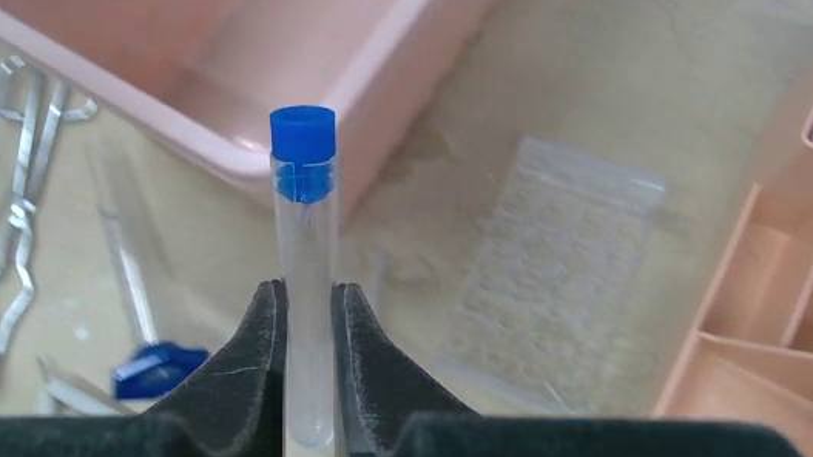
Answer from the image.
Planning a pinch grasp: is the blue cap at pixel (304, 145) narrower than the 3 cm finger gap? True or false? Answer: True.
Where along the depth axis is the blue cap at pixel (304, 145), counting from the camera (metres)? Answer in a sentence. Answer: From where the picture was taken, the blue cap at pixel (304, 145) is about 0.128 m away.
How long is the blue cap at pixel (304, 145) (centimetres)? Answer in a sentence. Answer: Taking its longest dimension, the blue cap at pixel (304, 145) measures about 1.9 cm.
